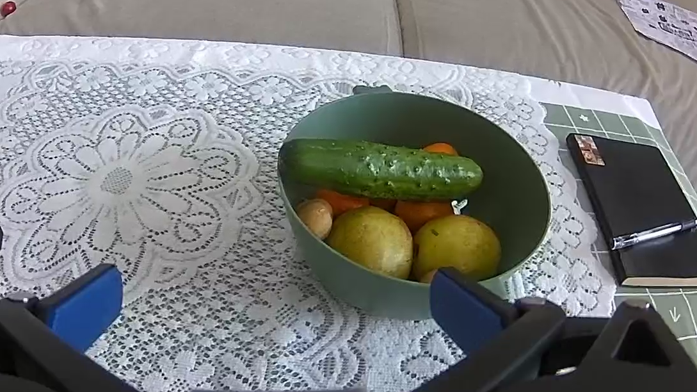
1. Give your best guess for how wide the green cucumber is.
Options: 17 mm | 36 mm | 12 mm | 25 mm
36 mm
2. Which is further off, the dark notebook seen at 631,184 or the green bowl?
Options: the dark notebook | the green bowl
the dark notebook
